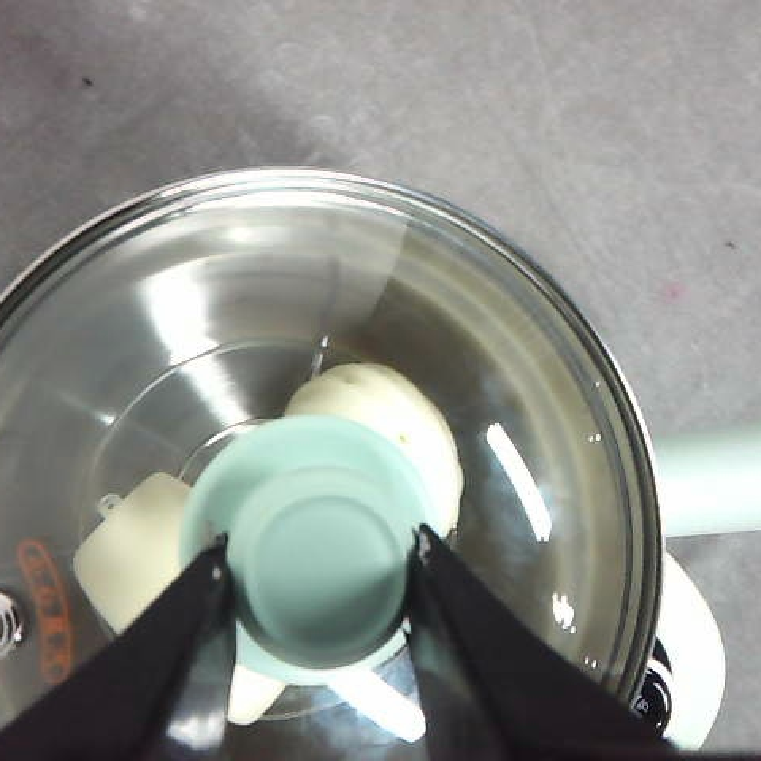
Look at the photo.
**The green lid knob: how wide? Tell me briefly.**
Roughly 3.8 centimeters.

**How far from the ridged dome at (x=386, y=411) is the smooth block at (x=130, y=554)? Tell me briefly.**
approx 6.9 centimeters

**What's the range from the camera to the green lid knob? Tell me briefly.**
That's 10.6 centimeters.

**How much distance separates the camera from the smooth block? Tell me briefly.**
Looks like 17.0 centimeters.

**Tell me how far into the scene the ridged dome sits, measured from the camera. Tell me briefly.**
I'd estimate 17.5 centimeters.

